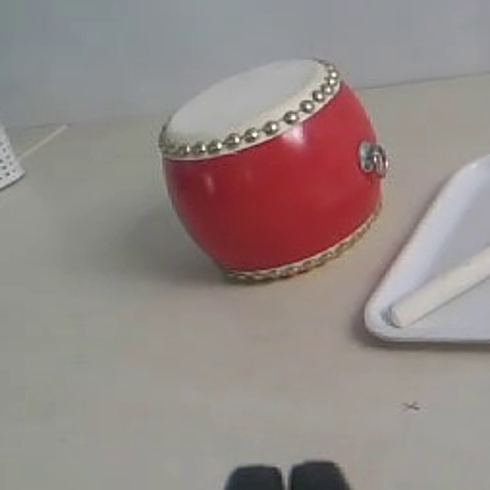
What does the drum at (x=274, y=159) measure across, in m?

about 0.134 meters

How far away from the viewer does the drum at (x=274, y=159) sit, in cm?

about 56.6 centimeters

